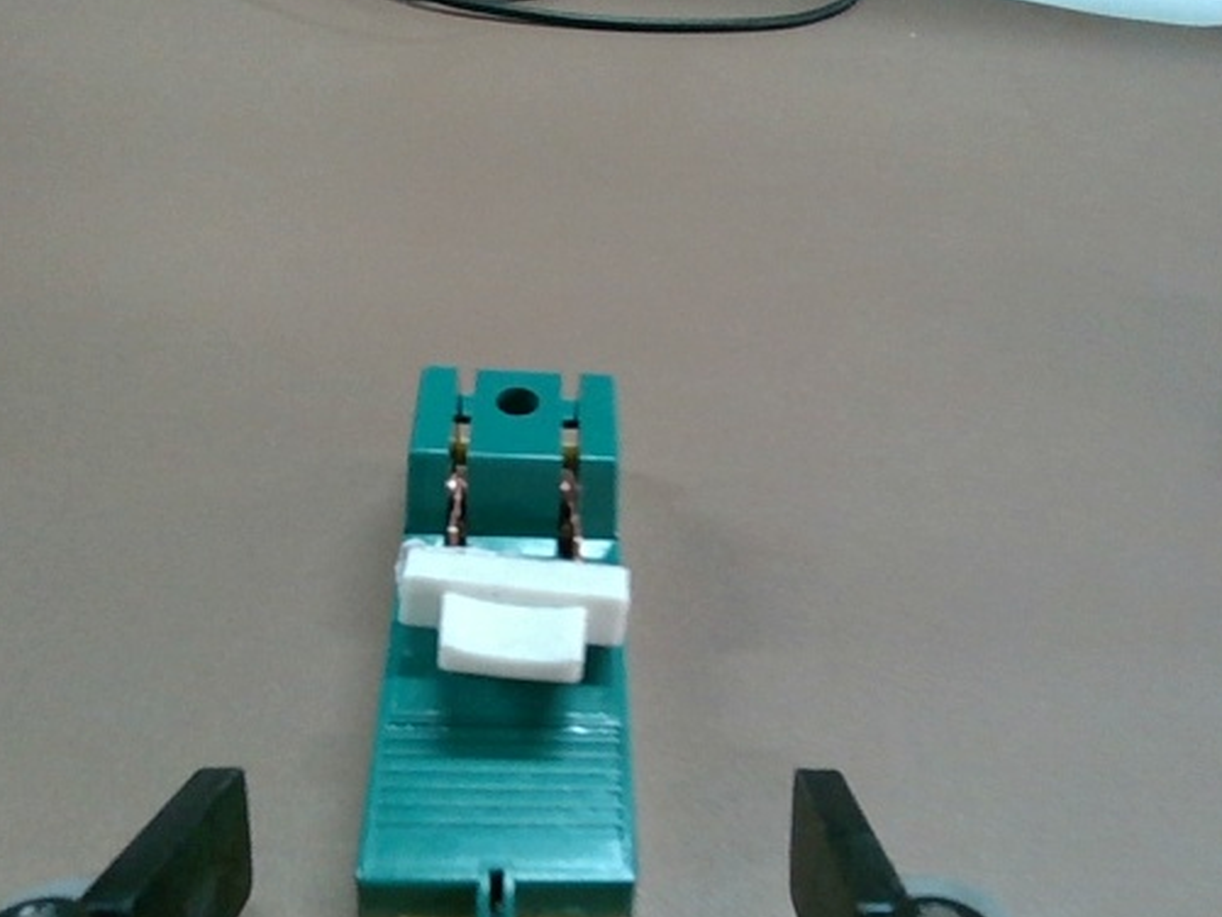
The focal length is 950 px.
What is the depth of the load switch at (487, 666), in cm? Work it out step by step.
Real span ≈ 4.3 cm
Edges: (387, 661), (628, 674)
Span in pixels = √((628 − 387)² + (674 − 661)²) = 241 px
Depth = focal length × real span ÷ span in pixels = 950 × 4.3 ÷ 241 = 17.0 cm
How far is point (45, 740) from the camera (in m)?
0.182
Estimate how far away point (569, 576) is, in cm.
15.9
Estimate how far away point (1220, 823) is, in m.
0.190
